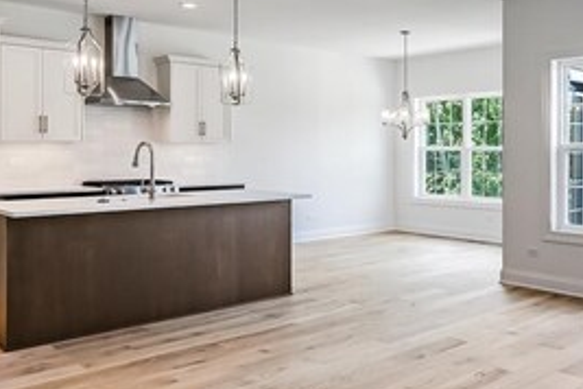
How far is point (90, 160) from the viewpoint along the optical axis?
294 inches

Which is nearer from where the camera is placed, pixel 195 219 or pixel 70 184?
pixel 195 219

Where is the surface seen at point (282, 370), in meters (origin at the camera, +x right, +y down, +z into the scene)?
(-0.02, 1.02, 3.90)

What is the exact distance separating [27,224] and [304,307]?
213cm

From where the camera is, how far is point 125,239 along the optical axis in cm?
502

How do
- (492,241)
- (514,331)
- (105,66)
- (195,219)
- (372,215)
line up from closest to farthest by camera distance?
(514,331), (195,219), (105,66), (492,241), (372,215)

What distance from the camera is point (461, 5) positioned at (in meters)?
6.03

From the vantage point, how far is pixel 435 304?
5.27 m

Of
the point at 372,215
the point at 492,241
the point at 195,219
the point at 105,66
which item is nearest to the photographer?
the point at 195,219

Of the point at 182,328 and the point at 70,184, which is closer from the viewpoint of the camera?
the point at 182,328

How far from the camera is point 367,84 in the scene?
9884 millimetres

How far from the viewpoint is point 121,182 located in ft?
24.7

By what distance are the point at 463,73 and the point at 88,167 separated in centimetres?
511

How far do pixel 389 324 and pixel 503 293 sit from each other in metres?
1.43

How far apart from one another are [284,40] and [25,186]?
3.59 meters

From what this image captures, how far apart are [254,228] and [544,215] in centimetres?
264

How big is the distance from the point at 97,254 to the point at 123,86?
9.65ft

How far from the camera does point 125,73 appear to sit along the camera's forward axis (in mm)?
7248

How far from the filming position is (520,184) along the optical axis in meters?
5.86

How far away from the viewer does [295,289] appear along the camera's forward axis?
19.9 ft

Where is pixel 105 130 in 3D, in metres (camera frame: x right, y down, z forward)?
(-2.00, -0.74, 7.55)

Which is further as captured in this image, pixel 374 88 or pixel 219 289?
pixel 374 88

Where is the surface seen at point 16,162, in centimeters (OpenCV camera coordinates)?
(-268, -35, 695)
